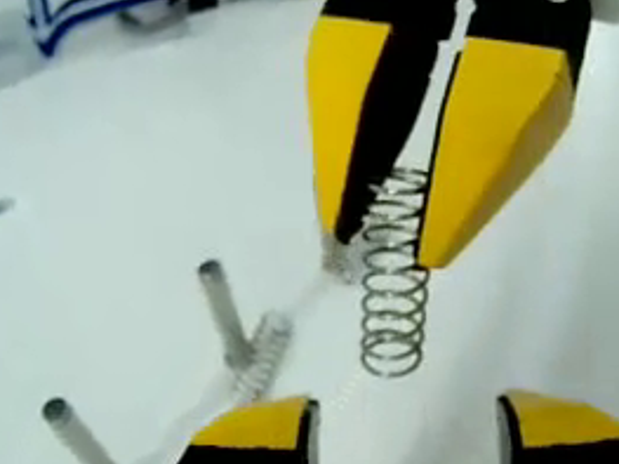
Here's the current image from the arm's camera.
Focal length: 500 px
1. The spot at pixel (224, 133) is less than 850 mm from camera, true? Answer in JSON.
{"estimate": true}
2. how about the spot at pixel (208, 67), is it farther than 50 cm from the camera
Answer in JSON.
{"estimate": true}
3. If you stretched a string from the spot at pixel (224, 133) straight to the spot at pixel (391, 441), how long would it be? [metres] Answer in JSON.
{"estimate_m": 0.367}
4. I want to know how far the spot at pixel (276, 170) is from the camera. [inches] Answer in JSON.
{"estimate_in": 16.0}
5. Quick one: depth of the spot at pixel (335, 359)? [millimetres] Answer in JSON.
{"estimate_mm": 236}
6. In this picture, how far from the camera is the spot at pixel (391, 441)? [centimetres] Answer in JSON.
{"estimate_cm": 19.3}
